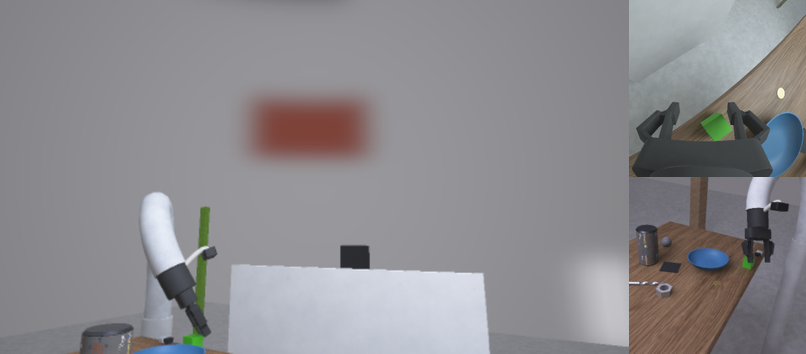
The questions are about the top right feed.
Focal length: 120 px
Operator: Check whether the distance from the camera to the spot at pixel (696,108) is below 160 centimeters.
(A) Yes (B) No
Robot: A
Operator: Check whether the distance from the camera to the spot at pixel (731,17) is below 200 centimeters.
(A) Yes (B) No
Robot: A
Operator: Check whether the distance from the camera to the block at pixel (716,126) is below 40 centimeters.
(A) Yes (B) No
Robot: A
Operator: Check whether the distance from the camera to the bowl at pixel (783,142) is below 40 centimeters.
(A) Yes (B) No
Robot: A
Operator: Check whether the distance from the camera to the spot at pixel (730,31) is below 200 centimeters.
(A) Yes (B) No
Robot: A
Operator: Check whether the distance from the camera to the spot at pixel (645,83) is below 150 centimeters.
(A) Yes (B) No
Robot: A
